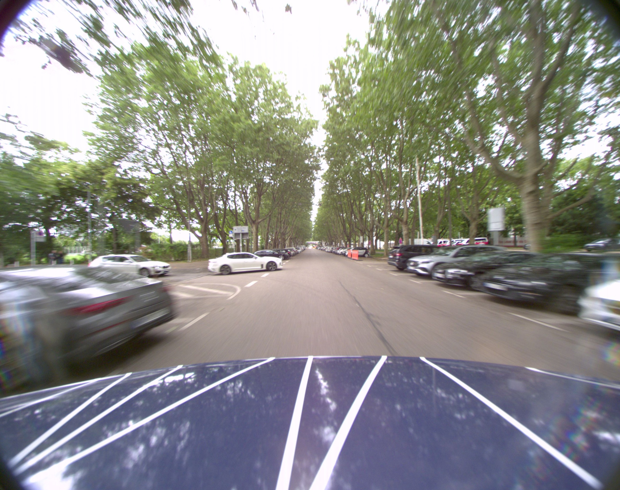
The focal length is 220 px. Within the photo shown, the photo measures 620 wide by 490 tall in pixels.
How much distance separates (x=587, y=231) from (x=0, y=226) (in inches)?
2587

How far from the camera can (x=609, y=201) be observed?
26489mm

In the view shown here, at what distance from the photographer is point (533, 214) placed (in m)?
9.76

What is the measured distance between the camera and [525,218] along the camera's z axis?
10.1 meters

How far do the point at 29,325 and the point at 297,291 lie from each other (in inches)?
249

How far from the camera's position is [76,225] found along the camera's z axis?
2548 centimetres

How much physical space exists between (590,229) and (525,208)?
116 ft

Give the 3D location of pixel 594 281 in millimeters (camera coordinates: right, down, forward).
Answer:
(6344, 774, 4876)

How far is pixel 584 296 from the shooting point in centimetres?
489

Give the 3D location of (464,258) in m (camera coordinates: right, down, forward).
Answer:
(7.37, 0.56, 10.46)

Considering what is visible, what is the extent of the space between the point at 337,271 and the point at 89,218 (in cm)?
2961

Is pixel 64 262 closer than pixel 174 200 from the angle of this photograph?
Yes

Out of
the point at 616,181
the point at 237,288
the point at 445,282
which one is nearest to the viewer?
the point at 445,282

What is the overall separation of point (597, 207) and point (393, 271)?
3645cm

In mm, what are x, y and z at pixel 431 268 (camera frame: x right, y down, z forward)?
(5320, 922, 9657)

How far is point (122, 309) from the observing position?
297 cm

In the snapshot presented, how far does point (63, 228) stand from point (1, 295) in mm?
38037

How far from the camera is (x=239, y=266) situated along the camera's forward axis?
14.1 metres

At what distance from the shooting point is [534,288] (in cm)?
508

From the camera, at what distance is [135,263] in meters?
13.3

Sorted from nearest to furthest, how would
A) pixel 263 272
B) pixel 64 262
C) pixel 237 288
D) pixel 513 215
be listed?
pixel 237 288 < pixel 263 272 < pixel 64 262 < pixel 513 215

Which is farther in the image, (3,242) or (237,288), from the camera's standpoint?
(3,242)

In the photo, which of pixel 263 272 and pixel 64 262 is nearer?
pixel 263 272
